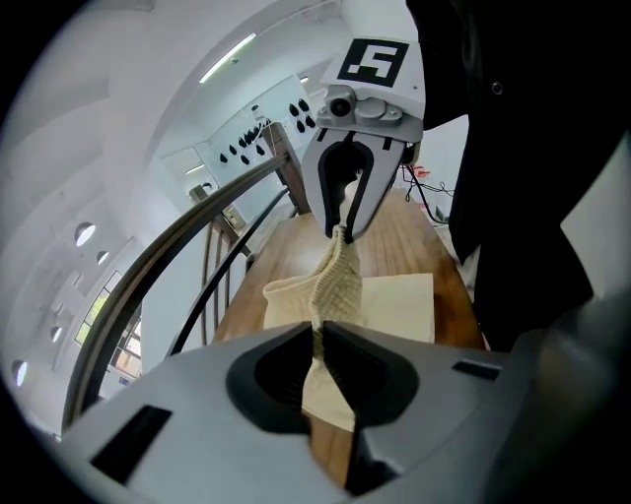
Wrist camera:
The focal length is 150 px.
In the real scene, the fabric at [394, 305] and the spot at [244, 131] are separated by 156.6 in, point to point.
The image puts the spot at [299, 181] at a depth of 49.3 in.
The camera is separated from the fabric at [394, 305] by 8.9 in.
The spot at [416, 211] and the spot at [258, 222] are 28.0 in apart.
Relative to the camera, the spot at [207, 304] sits at a depth of 63.9 in.
Looking through the camera, the spot at [382, 324] is about 8.7 in away.
